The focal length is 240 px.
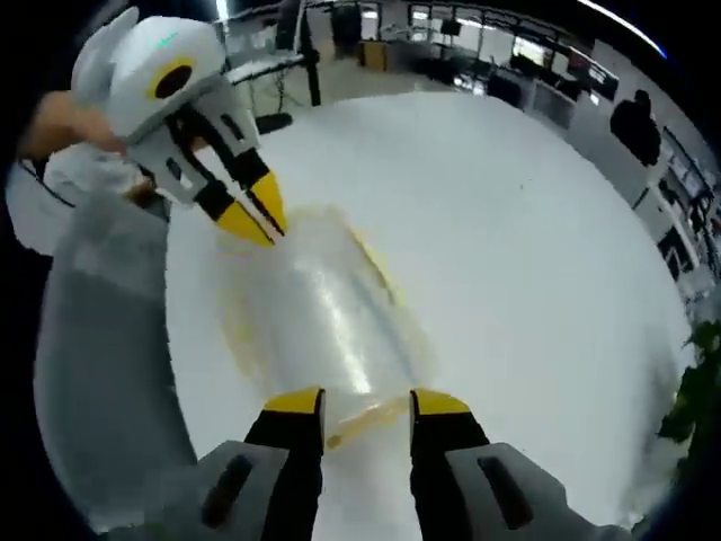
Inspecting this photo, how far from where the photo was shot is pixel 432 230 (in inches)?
11.31

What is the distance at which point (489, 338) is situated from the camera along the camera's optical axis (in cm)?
21.8

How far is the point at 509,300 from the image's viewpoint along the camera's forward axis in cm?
23.9

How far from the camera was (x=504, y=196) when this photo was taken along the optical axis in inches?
13.06

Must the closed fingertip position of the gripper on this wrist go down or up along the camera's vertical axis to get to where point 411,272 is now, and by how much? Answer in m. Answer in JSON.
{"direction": "up", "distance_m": 0.062}

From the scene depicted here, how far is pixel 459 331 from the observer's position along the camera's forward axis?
0.223 meters

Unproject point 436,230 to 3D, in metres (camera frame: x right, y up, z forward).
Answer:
(0.091, 0.060, 0.288)

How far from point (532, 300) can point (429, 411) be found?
9.47 inches

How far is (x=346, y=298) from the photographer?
24.2cm

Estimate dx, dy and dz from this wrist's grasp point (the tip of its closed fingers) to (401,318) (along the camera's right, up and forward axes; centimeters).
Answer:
(2.6, 1.6, 10.3)

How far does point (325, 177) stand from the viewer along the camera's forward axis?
1.117 ft

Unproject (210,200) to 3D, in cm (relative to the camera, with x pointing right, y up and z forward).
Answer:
(-10.4, 5.3, 13.1)

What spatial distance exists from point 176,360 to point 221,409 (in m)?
0.085

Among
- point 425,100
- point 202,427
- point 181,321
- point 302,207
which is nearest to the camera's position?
point 202,427

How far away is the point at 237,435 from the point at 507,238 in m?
0.397

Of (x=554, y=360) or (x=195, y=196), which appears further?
(x=554, y=360)

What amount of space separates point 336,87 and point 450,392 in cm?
395.0

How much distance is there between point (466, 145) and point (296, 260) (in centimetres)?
41.8

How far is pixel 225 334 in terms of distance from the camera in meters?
0.219

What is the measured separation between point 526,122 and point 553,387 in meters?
0.907

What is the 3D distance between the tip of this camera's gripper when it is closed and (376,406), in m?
0.085

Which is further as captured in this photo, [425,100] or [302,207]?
[425,100]

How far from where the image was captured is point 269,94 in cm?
73.8

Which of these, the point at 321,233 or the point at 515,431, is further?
the point at 321,233

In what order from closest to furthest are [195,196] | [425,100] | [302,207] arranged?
[195,196], [302,207], [425,100]

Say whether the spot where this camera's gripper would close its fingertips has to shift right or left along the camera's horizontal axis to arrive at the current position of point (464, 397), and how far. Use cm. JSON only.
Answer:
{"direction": "right", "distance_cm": 8.3}

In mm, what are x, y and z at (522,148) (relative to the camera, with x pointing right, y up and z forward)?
(406, 334, 447)
